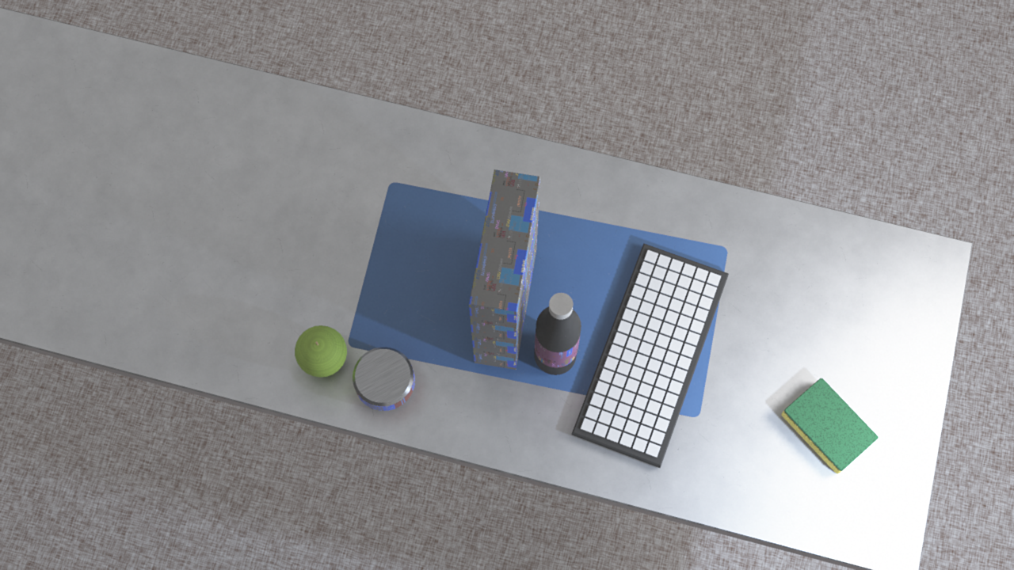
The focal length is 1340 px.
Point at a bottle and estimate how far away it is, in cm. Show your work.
Position in the image: (557, 336)
Endpoints: (536, 332), (579, 335)
Span in pixels = sqrt((579 - 536)^2 + (335 - 332)^2) = 43 px
True span ≈ 5.7 cm
Distance = focal length * true span / span in pixels = 1340 * 5.7 / 43 = 177.6 cm
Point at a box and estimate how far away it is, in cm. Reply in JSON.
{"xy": [505, 268], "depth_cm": 165.3}
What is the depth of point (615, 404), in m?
1.856
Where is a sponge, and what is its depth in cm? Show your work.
Position in the image: (829, 426)
Endpoints: (801, 395), (858, 456)
Span in pixels = sqrt((858 - 801)^2 + (456 - 395)^2) = 83 px
True span ≈ 11.2 cm
Distance = focal length * true span / span in pixels = 1340 * 11.2 / 83 = 180.8 cm
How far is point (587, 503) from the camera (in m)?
2.717
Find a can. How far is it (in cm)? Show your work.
Position in the image: (383, 378)
Endpoints: (376, 349), (391, 409)
Span in pixels = sqrt((391 - 376)^2 + (409 - 349)^2) = 62 px
True span ≈ 8.8 cm
Distance = focal length * true span / span in pixels = 1340 * 8.8 / 62 = 190.2 cm
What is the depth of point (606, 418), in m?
1.849
